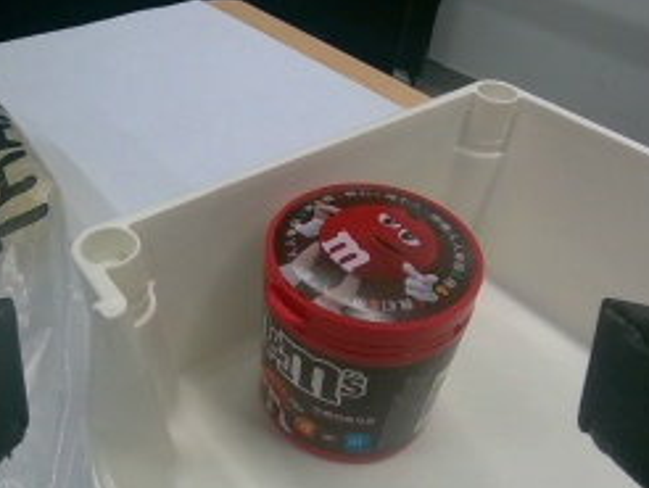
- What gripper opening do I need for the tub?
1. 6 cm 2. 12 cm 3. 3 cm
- 1. 6 cm
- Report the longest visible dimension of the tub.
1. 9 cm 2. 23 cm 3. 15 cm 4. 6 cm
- 1. 9 cm
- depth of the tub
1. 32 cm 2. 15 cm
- 2. 15 cm
